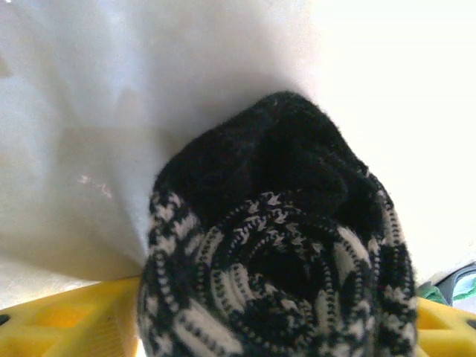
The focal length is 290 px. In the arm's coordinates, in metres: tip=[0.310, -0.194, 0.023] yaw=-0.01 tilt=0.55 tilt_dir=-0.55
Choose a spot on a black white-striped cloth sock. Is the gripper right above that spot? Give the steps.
Black white-striped cloth sock: pixel (278, 254)
Where the gripper would land: (221, 262)
Offset right in the image ≈ 0.007 m
Offset up in the image ≈ 0.026 m
Image right, in the arm's axes = (cos(yaw), sin(yaw)) = (cos(-0.01), sin(-0.01)) = (1.000, -0.010)
Image up, in the arm's axes = (-sin(yaw), cos(yaw)) = (0.010, 1.000)
Move = offset right × image right + offset up × image up = 0.007 × (1.000, -0.010) + 0.026 × (0.010, 1.000) = (0.007, 0.026) m
Target = tip + move = (0.310, -0.194) + (0.007, 0.026) = (0.317, -0.168) m
Length of the move = √(0.007² + 0.026²) = 0.027 m
Lined up (within 0.02 m)? 0.027 ≥ 0.02, so no
